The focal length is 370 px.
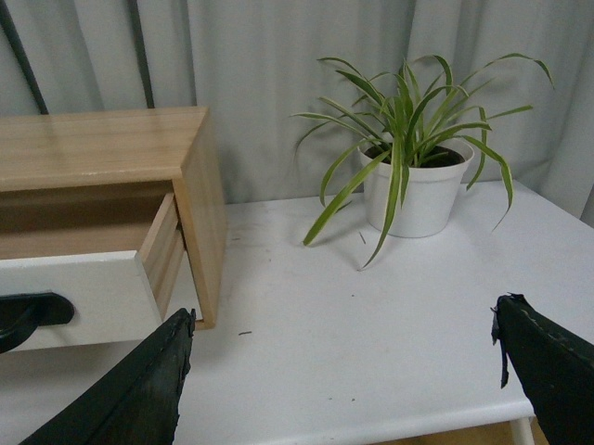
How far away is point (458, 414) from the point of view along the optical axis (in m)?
0.357

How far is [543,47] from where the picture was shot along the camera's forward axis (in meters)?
0.625

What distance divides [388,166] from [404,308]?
20.9 cm

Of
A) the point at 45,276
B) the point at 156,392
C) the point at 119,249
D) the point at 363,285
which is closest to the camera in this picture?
the point at 156,392

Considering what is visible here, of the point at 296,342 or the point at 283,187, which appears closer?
the point at 296,342

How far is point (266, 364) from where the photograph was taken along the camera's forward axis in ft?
1.348

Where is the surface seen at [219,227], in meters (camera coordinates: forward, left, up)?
(0.561, 0.118, -0.001)

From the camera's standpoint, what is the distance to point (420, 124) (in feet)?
1.933

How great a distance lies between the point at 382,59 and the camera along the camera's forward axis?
618 mm

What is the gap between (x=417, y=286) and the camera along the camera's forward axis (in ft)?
1.685

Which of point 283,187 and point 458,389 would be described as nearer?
point 458,389

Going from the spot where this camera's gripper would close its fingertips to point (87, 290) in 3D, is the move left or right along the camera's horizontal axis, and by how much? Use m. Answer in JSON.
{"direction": "left", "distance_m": 0.150}

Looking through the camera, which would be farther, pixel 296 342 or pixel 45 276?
pixel 296 342

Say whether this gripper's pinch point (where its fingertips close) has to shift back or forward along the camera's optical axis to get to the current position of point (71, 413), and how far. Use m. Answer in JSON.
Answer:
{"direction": "back", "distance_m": 0.035}

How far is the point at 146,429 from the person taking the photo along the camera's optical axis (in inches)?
2.97

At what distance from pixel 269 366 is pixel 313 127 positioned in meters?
0.424

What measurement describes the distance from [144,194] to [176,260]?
0.072 meters

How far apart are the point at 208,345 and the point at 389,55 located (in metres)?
0.532

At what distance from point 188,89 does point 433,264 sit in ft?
1.573

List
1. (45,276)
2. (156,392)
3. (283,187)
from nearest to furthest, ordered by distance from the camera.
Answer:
(156,392) < (45,276) < (283,187)

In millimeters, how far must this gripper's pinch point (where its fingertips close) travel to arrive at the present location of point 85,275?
205

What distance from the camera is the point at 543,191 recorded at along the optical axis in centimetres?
75.9

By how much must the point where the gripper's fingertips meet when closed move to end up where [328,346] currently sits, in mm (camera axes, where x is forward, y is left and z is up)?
(331, -28, -117)

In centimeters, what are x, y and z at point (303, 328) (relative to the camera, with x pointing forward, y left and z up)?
(45.5, -0.8, -12.5)

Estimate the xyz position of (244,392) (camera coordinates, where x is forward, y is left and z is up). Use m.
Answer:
(0.382, 0.055, -0.172)

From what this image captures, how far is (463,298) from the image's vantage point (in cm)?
49.3

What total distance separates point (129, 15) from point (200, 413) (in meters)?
0.549
